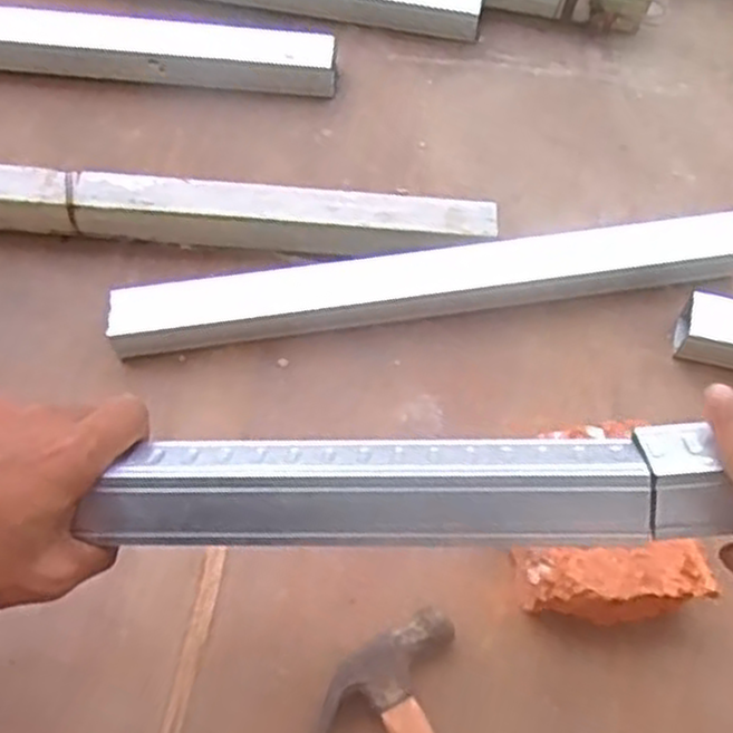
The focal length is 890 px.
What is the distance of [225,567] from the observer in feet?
1.840

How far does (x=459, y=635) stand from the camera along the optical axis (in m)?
0.539

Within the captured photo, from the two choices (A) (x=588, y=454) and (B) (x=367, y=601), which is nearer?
(A) (x=588, y=454)

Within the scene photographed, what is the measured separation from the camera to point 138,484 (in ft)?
1.280

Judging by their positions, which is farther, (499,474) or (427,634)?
(427,634)

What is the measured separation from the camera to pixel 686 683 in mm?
530

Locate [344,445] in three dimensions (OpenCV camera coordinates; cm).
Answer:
(-1.0, 3.6, 39.9)

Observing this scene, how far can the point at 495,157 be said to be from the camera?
71.4 centimetres

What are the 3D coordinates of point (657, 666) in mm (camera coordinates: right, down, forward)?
(173, 178, 532)

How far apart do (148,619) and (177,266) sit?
0.258 metres

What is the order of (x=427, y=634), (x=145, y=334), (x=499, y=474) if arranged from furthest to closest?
(x=145, y=334), (x=427, y=634), (x=499, y=474)

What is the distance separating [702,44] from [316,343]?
0.450m

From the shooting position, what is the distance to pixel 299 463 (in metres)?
0.390

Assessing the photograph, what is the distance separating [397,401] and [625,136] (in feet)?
1.000

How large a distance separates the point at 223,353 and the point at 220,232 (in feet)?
0.293

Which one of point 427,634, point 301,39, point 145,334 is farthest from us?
point 301,39

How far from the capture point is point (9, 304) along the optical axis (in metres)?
0.644

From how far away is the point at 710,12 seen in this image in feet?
2.599

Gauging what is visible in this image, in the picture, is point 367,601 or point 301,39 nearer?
point 367,601

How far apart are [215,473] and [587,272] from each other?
0.342 m

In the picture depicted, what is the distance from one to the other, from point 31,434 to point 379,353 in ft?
0.994

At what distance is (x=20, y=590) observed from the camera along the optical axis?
369 millimetres

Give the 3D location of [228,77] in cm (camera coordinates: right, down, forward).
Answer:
(-11.3, -23.7, 71.7)
